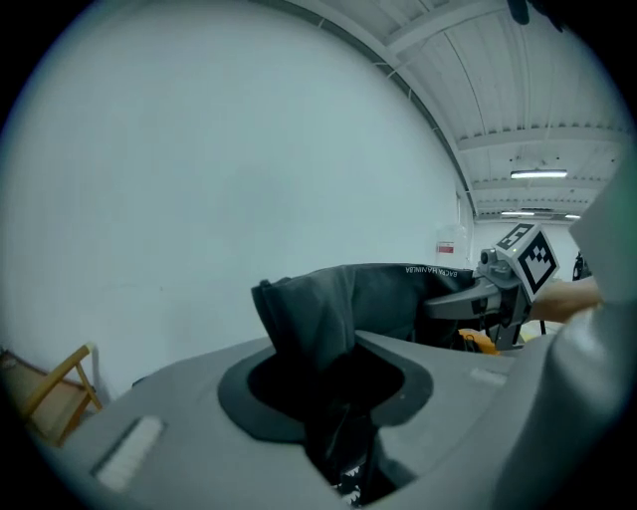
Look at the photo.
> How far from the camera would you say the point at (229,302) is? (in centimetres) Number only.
36.6
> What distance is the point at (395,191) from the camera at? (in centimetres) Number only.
75.7
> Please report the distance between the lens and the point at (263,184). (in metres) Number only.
0.394
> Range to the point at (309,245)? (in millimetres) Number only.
489
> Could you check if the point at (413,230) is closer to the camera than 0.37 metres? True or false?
false
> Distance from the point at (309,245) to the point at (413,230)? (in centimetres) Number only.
78.7
